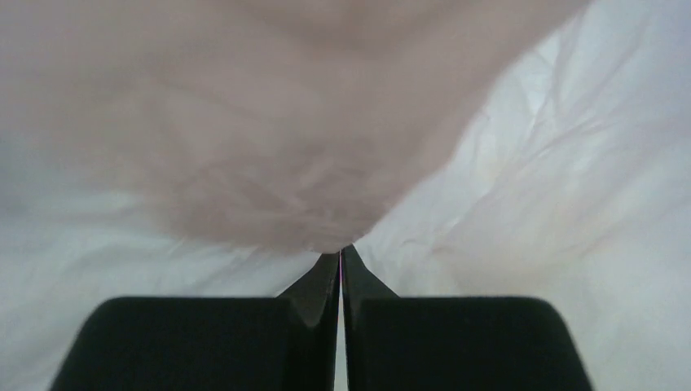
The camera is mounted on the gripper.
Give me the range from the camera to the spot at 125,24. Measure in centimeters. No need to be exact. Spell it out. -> eighteen centimetres
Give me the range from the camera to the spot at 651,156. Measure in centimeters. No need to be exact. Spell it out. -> fifteen centimetres
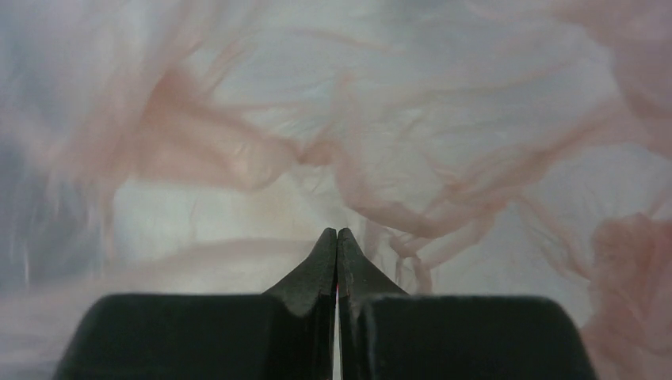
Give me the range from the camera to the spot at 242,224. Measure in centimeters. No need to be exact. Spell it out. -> twenty-four centimetres
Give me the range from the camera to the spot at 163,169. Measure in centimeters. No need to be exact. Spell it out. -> twenty-seven centimetres
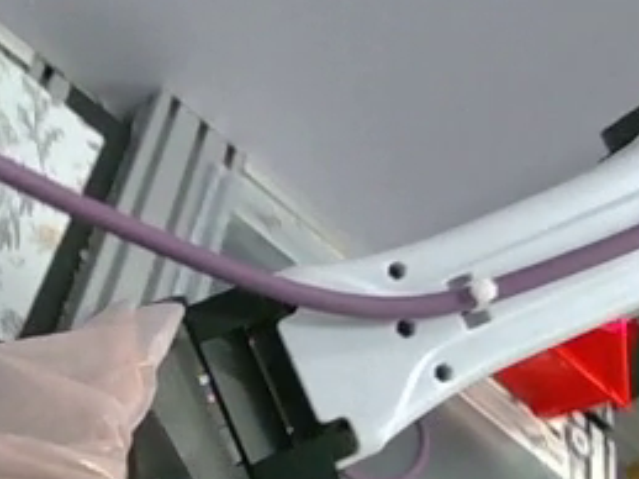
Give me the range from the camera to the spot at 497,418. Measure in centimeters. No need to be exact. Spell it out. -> ninety-six centimetres
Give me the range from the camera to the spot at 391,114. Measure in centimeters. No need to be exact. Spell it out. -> eighty-one centimetres
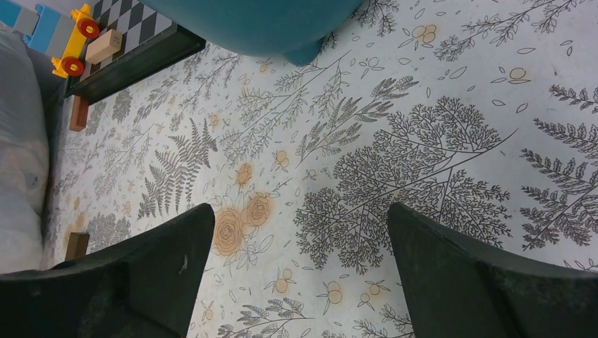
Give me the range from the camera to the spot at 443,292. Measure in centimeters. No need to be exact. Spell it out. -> nine centimetres
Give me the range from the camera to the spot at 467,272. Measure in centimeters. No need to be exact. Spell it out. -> eight centimetres
